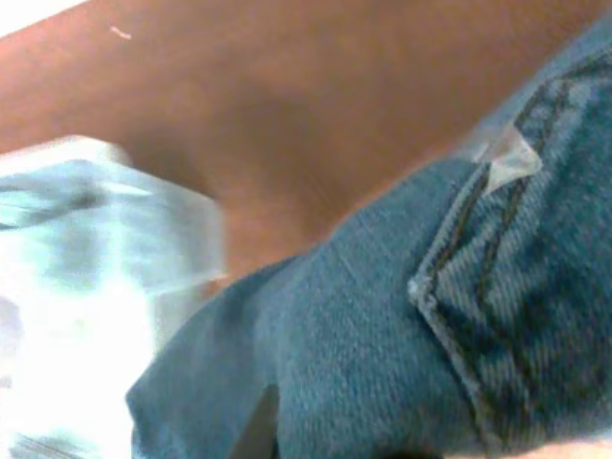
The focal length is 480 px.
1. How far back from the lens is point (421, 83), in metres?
Approximately 0.355 m.
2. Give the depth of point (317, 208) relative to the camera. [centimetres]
Estimated at 38.0 cm.
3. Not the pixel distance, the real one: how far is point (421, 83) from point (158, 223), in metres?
Around 0.217 m, point to point.
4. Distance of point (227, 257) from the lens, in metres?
Estimated at 0.411 m.
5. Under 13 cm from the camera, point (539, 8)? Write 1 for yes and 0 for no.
0
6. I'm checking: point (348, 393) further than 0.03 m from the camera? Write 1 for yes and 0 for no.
1
